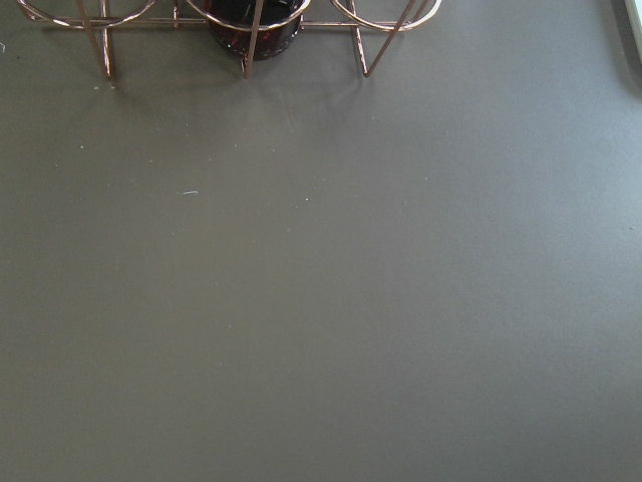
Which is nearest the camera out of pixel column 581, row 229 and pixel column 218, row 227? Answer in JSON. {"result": "pixel column 218, row 227"}
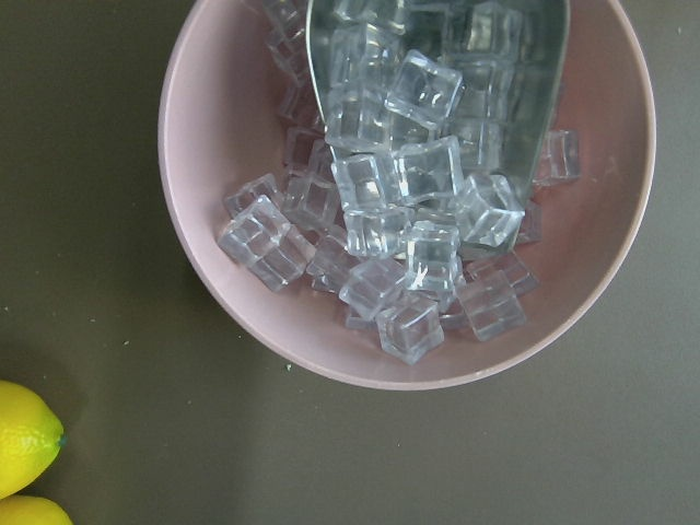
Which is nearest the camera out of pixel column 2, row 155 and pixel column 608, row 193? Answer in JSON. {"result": "pixel column 608, row 193"}
